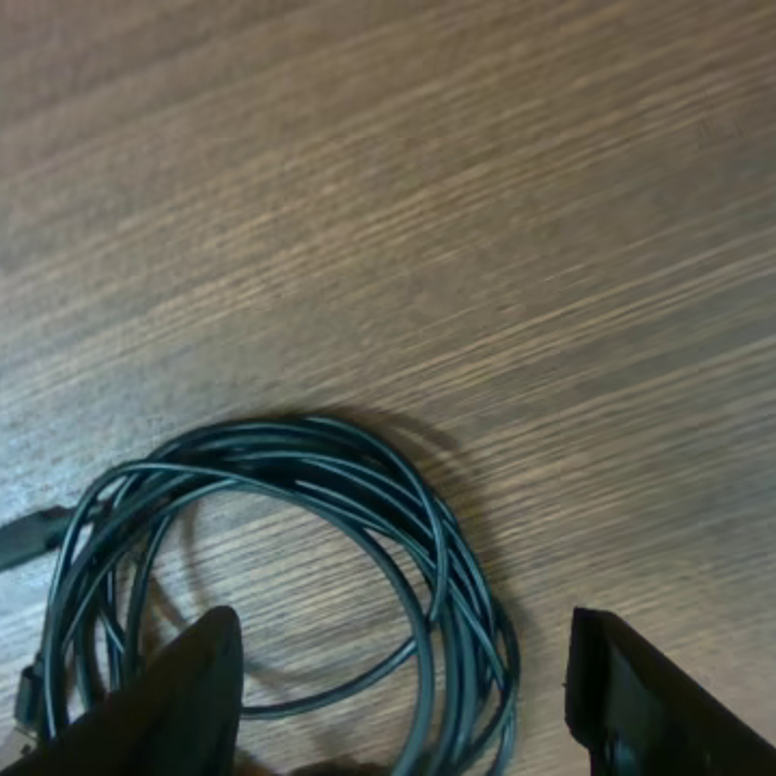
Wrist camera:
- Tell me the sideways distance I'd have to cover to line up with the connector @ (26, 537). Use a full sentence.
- The lateral shift required before the jaws line up with the connector @ (26, 537) is 11.1 cm left.
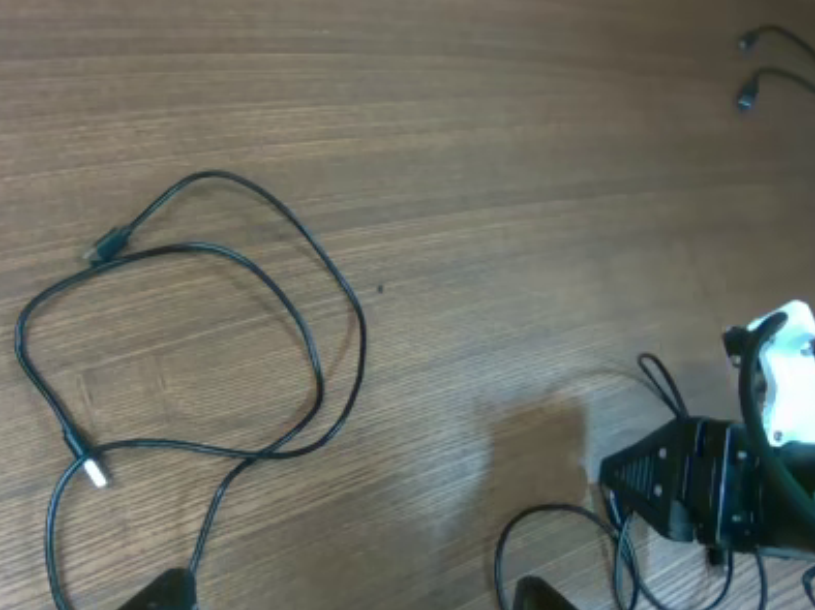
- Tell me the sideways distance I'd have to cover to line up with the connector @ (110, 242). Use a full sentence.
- The lateral shift required before the jaws line up with the connector @ (110, 242) is 13.2 cm left.
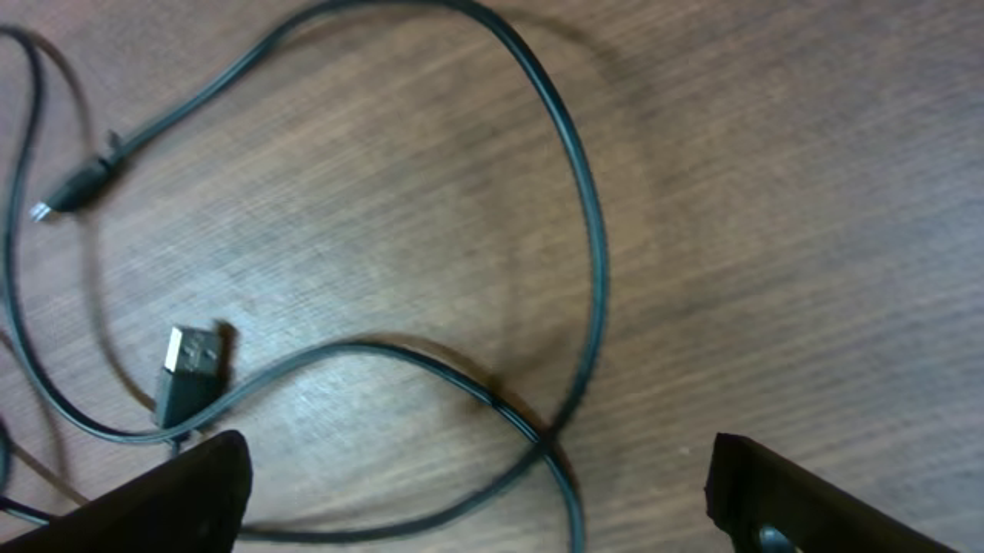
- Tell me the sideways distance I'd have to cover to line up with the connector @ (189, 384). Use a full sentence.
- The lateral shift required before the jaws line up with the connector @ (189, 384) is 8.9 cm left.
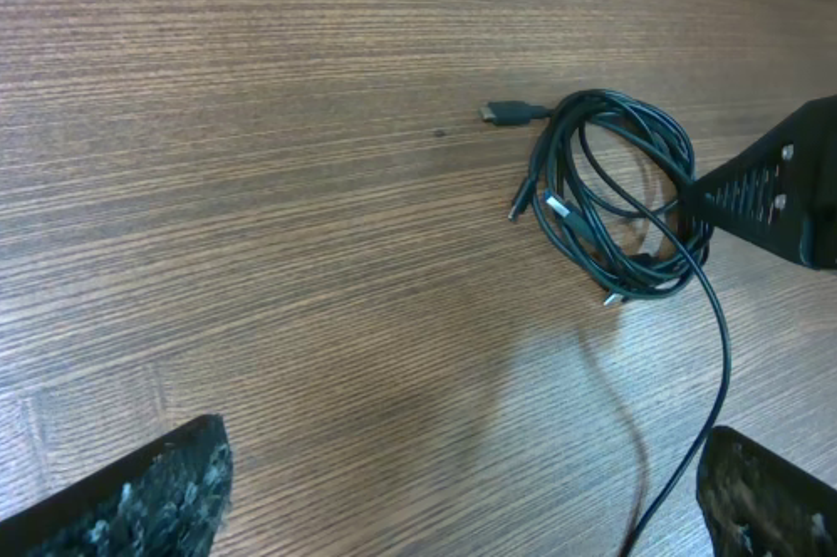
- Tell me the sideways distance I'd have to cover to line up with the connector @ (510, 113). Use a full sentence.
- The lateral shift required before the jaws line up with the connector @ (510, 113) is 2.1 cm right.
